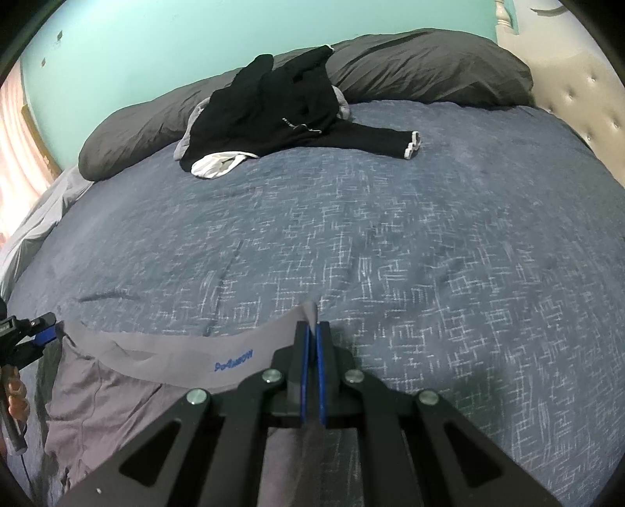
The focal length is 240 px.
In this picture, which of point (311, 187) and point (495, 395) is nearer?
point (495, 395)

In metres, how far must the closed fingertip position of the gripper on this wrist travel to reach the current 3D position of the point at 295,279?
0.072

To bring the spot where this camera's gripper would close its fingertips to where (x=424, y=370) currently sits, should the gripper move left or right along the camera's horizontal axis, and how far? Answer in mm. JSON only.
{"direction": "right", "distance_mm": 70}

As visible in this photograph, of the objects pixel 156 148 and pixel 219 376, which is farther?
pixel 156 148

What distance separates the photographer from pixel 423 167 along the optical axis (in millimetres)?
275

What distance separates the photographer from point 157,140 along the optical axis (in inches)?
23.34

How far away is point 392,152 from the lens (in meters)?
0.304

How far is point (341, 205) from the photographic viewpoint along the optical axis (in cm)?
24.9

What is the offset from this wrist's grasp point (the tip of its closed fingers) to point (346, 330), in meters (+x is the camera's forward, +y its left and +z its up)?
(0.027, -0.023, -0.005)

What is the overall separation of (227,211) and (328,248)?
0.156 meters

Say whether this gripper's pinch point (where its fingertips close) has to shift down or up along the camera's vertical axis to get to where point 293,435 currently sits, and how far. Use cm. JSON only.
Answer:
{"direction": "down", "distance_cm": 6.1}

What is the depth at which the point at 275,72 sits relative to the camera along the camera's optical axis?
45.5cm

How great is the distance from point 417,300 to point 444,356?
46 mm

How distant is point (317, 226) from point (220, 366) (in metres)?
0.154

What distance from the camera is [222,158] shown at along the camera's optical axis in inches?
14.84

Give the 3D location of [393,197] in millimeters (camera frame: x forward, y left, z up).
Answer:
(243, -89, 77)

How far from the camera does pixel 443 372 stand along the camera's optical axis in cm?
12.5

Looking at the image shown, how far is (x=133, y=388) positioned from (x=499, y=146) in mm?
611

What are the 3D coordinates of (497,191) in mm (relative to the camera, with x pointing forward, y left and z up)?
(220, -231, 95)

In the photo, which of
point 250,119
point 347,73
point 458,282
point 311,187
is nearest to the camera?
point 458,282

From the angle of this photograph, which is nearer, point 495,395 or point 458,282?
point 495,395

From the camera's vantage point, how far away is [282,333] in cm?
13.7

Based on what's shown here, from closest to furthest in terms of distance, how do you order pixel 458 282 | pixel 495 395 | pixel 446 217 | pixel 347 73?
pixel 495 395 → pixel 458 282 → pixel 446 217 → pixel 347 73

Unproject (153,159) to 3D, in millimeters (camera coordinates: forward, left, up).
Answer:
(585, 499, 347)

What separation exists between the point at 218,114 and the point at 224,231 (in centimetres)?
36.0

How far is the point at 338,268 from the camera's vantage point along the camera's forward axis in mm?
193

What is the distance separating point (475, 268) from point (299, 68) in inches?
23.16
